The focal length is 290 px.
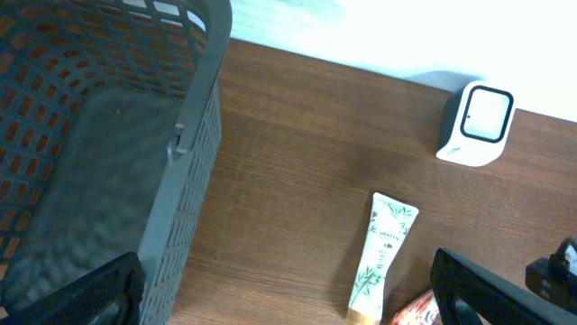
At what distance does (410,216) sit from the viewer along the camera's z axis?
489 mm

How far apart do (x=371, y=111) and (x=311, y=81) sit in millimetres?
127

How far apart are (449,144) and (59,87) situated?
608 millimetres

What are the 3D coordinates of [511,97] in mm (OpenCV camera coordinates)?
(361, -108, 472)

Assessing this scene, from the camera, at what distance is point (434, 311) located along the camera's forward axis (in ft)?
1.460

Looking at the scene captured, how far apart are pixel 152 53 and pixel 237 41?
222mm

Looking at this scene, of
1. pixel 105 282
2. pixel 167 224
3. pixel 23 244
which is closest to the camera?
pixel 105 282

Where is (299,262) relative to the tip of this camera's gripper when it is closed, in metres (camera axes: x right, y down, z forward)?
(0.016, 0.126, 0.381)

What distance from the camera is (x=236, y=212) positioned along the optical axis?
1.606 feet

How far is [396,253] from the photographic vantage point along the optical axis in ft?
1.553

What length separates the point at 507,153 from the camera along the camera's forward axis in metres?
0.547

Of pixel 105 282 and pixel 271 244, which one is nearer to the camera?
pixel 105 282

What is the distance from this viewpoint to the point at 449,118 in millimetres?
511

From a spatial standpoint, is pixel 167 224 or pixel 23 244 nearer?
pixel 167 224

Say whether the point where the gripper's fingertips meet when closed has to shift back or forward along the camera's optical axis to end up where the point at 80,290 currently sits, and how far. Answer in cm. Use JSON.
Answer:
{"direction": "back", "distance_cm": 2.5}

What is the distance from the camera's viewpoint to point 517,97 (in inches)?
21.32

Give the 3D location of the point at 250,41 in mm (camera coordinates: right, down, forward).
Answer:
(-79, -240, 572)

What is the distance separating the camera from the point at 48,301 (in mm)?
65

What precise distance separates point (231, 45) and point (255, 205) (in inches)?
12.33

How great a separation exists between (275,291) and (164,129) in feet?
1.042

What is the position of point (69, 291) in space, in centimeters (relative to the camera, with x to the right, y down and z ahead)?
(-5.3, 3.0, 6.9)

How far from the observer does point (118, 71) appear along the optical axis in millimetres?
449

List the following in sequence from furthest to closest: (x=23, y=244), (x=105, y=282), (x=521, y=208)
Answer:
(x=521, y=208), (x=23, y=244), (x=105, y=282)

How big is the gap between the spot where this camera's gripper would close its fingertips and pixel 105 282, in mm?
52

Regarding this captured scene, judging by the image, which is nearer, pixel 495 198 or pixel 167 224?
pixel 167 224

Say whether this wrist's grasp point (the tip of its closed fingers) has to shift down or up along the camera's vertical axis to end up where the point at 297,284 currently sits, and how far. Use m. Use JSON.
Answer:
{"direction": "down", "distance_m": 0.160}

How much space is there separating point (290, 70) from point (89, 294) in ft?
1.752
